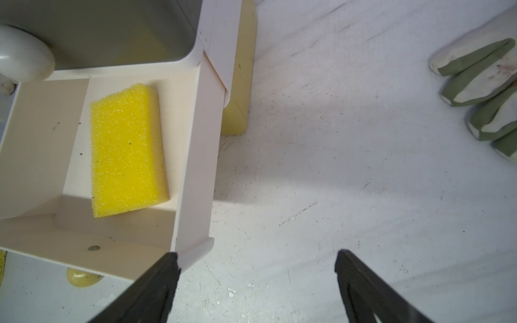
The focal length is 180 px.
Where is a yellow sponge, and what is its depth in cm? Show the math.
Position in the image: (127, 151)
Opposite edges: (118, 92), (131, 210)
Apparent span = √((131 − 118)² + (210 − 92)²) = 119 px
True span ≈ 11.6 cm
Depth = focal length × true span ÷ apparent span = 180 × 11.6 ÷ 119 = 17.5 cm
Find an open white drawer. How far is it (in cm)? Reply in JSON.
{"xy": [201, 167], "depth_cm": 14.6}
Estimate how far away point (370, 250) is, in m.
0.203
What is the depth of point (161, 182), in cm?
17.6
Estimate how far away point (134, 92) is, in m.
0.186
